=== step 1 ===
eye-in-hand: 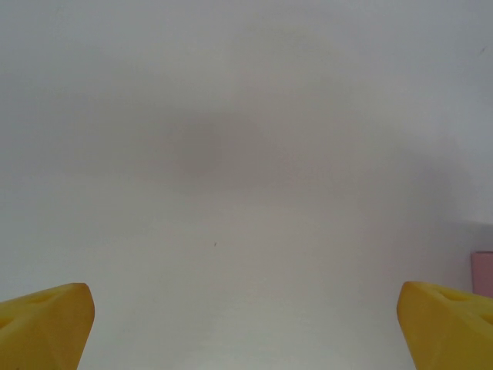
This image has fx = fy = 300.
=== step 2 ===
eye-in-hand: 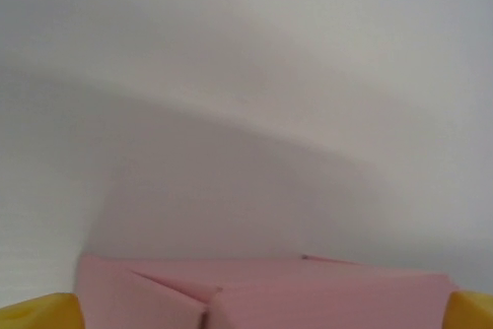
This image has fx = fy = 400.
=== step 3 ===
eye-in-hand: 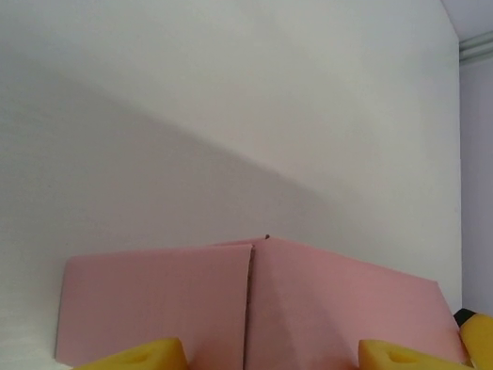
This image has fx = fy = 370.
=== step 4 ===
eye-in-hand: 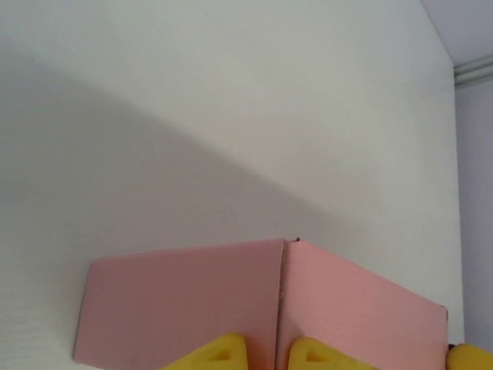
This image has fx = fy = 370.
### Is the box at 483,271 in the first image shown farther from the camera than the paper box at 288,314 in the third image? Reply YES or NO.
YES

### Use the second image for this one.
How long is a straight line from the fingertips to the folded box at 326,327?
about 0.03 m

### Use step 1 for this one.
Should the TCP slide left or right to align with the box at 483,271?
right

